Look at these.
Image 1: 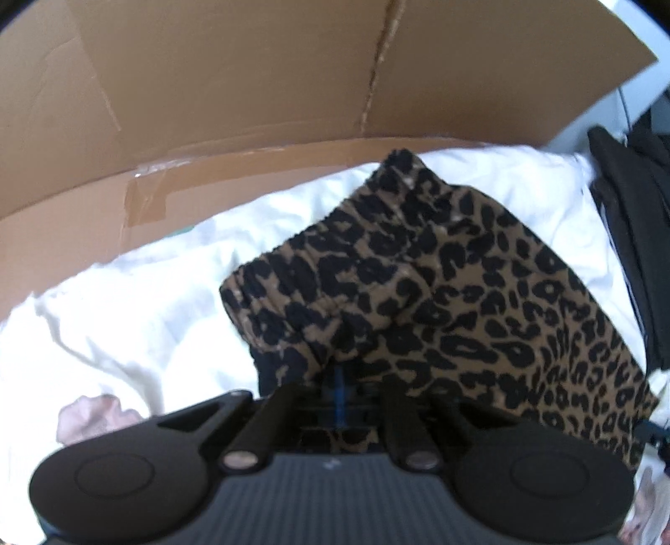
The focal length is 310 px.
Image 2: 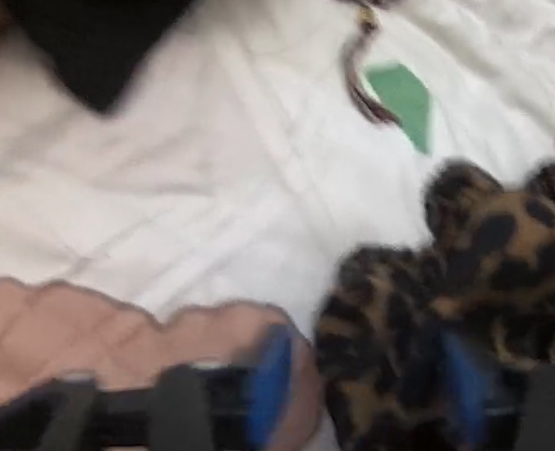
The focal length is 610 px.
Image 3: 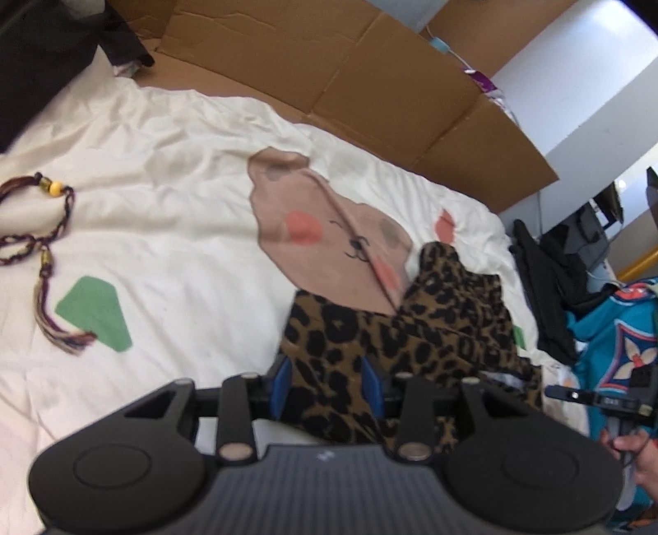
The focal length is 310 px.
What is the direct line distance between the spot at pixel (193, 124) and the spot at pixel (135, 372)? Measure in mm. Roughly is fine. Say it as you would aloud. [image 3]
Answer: two hundred twenty-nine millimetres
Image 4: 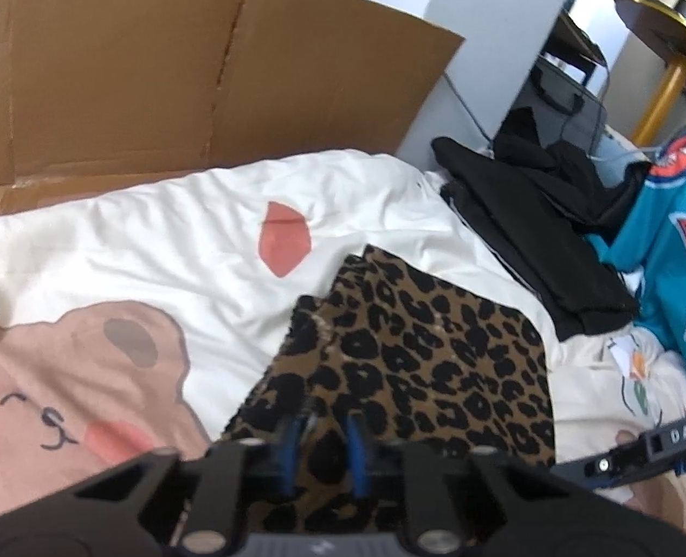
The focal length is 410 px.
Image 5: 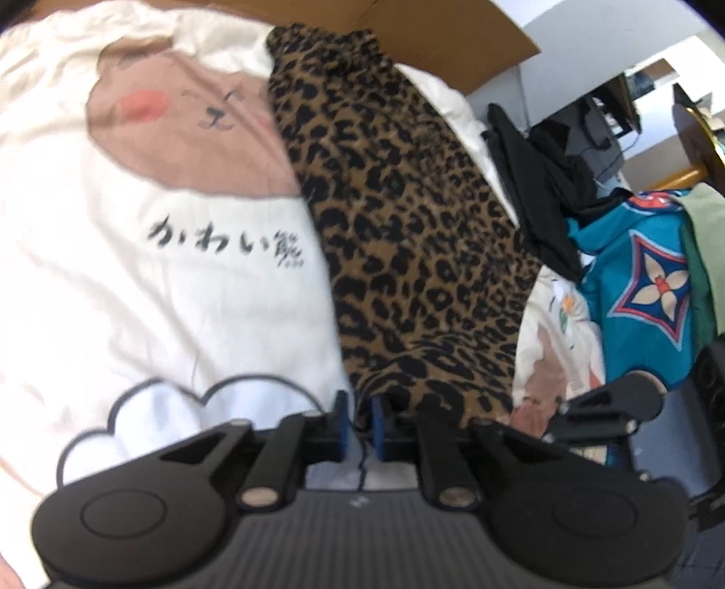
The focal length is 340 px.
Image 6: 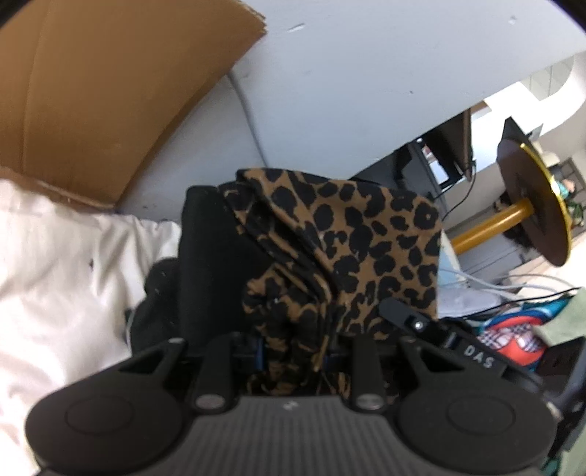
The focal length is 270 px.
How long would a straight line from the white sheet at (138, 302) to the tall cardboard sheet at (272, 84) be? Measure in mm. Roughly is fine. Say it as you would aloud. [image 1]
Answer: one hundred ninety-seven millimetres
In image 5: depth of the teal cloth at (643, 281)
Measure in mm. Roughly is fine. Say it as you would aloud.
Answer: four hundred seventy-six millimetres
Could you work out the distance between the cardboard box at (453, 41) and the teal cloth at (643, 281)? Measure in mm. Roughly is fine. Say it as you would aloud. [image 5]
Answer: five hundred fifty-six millimetres
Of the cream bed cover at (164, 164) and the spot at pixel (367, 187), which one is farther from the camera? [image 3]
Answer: the spot at pixel (367, 187)
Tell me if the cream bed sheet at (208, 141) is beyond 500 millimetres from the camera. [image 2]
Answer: no
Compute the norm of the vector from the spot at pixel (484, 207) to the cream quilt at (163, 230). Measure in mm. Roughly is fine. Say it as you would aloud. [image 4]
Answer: three hundred forty-three millimetres
